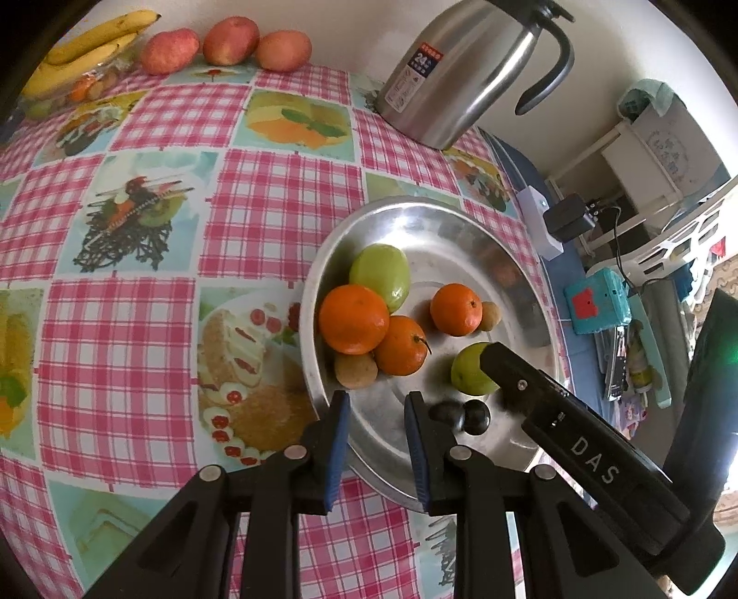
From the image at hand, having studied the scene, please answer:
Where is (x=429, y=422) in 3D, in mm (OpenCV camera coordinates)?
(20, 35, 95)

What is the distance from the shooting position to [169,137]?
15.4 cm

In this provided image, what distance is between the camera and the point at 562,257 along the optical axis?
38.4 centimetres

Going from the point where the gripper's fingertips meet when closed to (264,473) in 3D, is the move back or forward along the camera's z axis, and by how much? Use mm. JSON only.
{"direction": "back", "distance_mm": 67}

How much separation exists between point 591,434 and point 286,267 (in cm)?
18.2

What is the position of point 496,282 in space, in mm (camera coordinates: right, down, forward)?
(116, -40, 251)

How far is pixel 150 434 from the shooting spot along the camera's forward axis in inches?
4.26

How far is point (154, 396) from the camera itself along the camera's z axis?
0.382 ft

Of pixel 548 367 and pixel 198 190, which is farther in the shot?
pixel 548 367

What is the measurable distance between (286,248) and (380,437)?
5.38 inches

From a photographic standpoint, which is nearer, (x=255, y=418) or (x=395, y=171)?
(x=255, y=418)

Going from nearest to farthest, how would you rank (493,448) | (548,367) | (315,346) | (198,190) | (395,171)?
(315,346), (198,190), (493,448), (548,367), (395,171)

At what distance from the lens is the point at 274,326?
0.160 metres

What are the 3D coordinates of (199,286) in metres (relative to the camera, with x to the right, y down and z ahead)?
(-0.104, -0.022, 0.145)

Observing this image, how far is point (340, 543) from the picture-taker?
0.432 ft

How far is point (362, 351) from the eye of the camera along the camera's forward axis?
143 millimetres

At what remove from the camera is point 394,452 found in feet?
0.547

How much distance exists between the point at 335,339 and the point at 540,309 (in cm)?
20.8

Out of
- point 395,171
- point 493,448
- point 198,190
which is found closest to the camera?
point 198,190

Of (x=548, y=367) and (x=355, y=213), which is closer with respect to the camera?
(x=355, y=213)

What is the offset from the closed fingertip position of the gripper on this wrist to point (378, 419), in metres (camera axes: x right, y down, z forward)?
(0.003, 0.025, 0.040)

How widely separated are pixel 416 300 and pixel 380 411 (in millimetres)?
88

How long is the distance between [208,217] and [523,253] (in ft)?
1.116

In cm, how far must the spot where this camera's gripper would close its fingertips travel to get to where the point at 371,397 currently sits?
4.4

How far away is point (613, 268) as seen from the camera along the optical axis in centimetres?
38.0

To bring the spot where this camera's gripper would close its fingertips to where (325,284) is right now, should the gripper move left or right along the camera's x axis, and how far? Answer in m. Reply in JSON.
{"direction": "left", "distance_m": 0.027}
